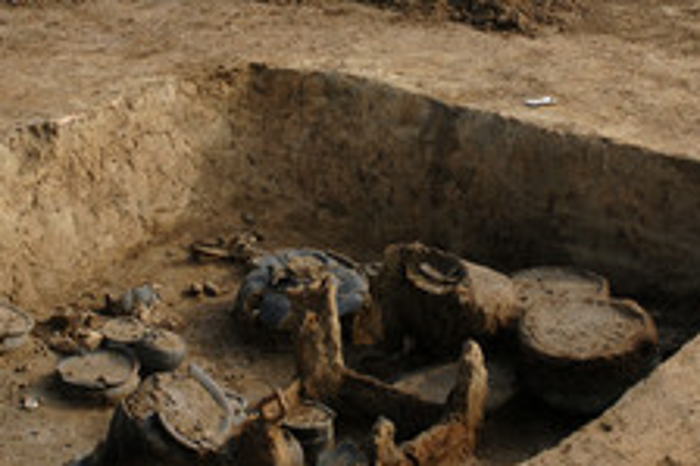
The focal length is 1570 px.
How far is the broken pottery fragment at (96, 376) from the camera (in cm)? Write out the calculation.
Endpoints: (53, 376), (139, 376)
Real span ≈ 24.9 cm
Span in pixels = 139 - 53 = 86 px
Depth = focal length · real span / span in pixels = 1570 · 24.9 / 86 = 454.6 cm
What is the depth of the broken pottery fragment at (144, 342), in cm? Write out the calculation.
Endpoints: (100, 329), (186, 357)
Real span ≈ 27.2 cm
Span in pixels = √((186 - 100)² + (357 - 329)²) = 90 px
Depth = focal length · real span / span in pixels = 1570 · 27.2 / 90 = 474.5 cm
